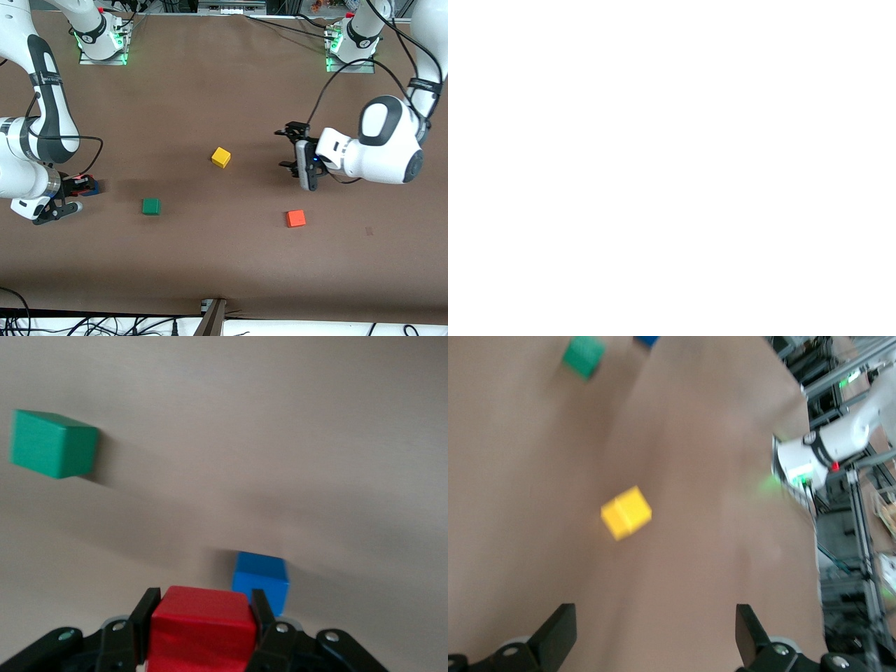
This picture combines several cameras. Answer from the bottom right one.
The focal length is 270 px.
what sideways move puts the gripper in line with the yellow cube at pixel (x=626, y=513), in inches? Leave out the unit. Positive means right.
Answer:
-2.3
How far away along the pointing direction is the yellow cube at pixel (x=626, y=513) from the gripper fingertips, in inches? Leave out the unit.
Answer:
9.4
